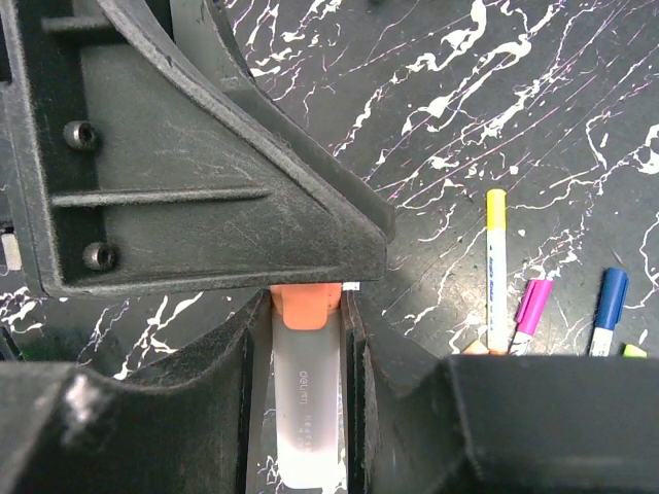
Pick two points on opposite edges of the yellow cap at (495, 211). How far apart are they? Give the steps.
True size ≈ 2.9 cm
Edges: (495, 189), (495, 228)
Apparent size = 228 − 189 = 39 px
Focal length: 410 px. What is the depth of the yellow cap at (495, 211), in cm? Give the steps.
Distance = focal length × true size / apparent size = 410 × 2.9 / 39 = 30.5 cm
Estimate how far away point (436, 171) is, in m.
0.322
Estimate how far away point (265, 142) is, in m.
0.096
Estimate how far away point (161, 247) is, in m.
0.106
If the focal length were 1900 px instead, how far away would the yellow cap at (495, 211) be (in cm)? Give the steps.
Distance = focal length × true size / apparent size = 1900 × 2.9 / 39 = 141.3 cm
